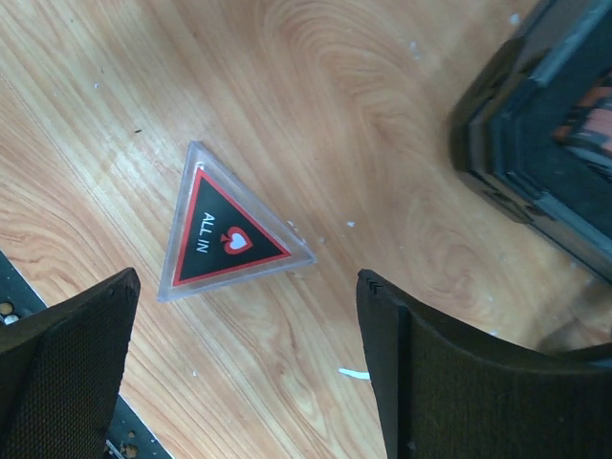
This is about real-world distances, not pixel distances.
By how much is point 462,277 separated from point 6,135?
21.0 centimetres

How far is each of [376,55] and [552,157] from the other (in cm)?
7.7

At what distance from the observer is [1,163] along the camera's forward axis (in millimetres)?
167

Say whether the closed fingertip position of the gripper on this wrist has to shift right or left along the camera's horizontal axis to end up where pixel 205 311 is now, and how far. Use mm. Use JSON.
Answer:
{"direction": "left", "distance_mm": 26}

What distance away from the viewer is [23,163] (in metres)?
0.168

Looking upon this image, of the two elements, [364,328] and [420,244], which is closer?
[364,328]

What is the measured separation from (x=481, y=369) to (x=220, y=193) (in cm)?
12.4

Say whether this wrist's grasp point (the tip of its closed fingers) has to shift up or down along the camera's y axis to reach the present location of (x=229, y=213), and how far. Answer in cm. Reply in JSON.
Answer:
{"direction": "up", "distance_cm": 2.5}

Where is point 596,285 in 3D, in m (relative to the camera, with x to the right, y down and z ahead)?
(0.128, 0.025, 0.195)

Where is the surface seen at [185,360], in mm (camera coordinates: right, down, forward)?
(-58, 63, 192)

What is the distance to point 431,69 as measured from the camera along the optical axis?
6.74 inches

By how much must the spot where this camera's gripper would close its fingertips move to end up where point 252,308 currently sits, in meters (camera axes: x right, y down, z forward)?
(-0.004, 0.018, 0.040)

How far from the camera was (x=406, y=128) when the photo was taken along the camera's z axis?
17.6 centimetres

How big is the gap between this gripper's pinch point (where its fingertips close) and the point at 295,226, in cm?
4.2

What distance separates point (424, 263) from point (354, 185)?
0.047 m

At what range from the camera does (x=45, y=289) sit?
0.180 metres

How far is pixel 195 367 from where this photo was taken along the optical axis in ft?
0.632

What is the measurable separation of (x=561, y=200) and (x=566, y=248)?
1.58 inches

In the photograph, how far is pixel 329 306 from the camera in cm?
19.0

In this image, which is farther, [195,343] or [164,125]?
[195,343]

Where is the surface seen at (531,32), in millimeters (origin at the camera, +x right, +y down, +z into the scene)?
(77, -67, 147)

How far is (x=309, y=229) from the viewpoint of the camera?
0.597 ft

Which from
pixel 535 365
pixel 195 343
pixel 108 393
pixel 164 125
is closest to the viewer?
pixel 535 365

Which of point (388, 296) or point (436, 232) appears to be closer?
point (388, 296)

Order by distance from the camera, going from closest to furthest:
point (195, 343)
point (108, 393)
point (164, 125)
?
1. point (108, 393)
2. point (164, 125)
3. point (195, 343)

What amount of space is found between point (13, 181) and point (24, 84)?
1.66 inches

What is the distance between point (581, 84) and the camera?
0.127 m
